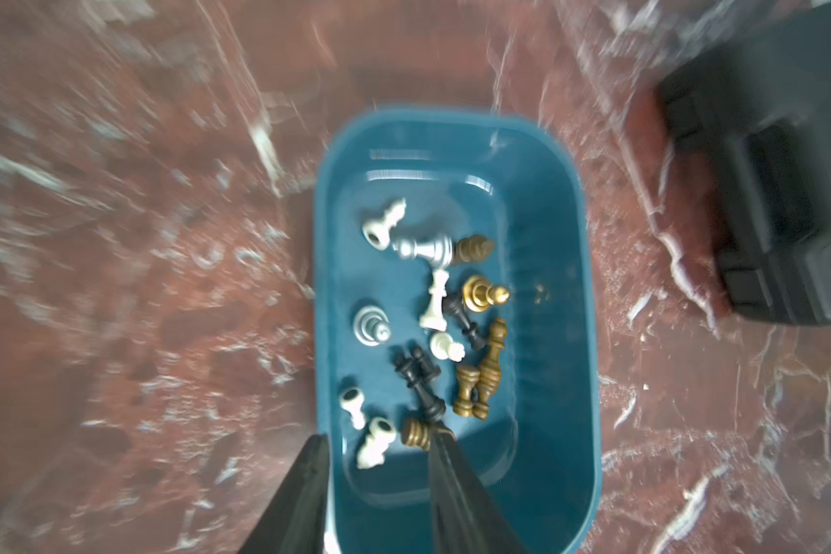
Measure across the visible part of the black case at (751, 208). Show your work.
True span ≈ 22.5 cm
Opposite edges: (751, 36), (751, 317)
Apparent span = 317 - 36 = 281 px
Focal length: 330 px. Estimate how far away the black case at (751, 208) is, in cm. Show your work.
Distance from the camera = focal length * true span / apparent span = 330 * 22.5 / 281 = 26.4 cm
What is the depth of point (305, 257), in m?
0.225
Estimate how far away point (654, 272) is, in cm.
30.0
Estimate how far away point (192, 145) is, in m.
0.212
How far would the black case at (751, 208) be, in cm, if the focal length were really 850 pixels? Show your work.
Distance from the camera = focal length * true span / apparent span = 850 * 22.5 / 281 = 68.1 cm
